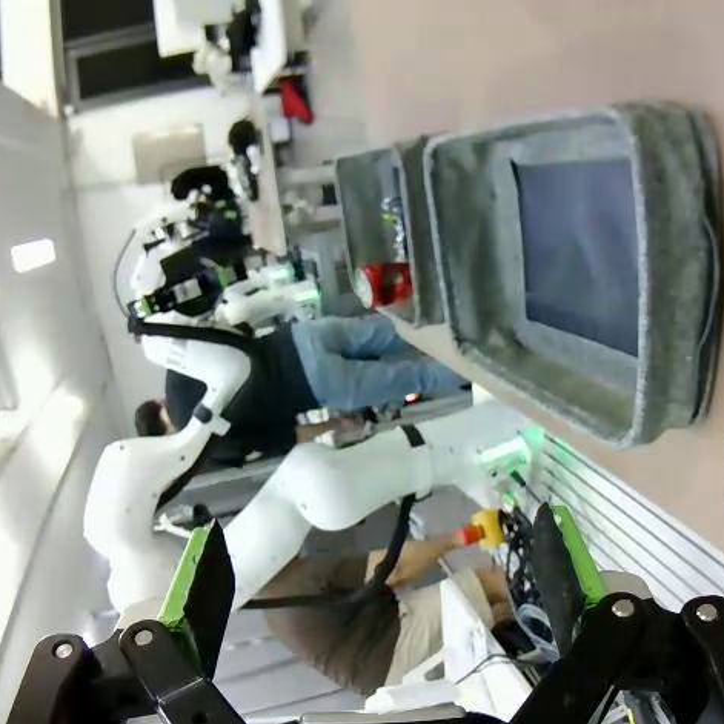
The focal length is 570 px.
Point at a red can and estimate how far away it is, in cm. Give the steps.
Position in the image: (385, 285)
Edges: (380, 264), (385, 304)
Span in pixels = sqrt((385 - 380)^2 + (304 - 264)^2) = 40 px
True span: about 4.8 cm
Depth = focal length * true span / span in pixels = 570 * 4.8 / 40 = 68.4 cm
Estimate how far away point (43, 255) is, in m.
4.057
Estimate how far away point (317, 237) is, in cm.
226.8
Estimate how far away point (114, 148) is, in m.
5.174
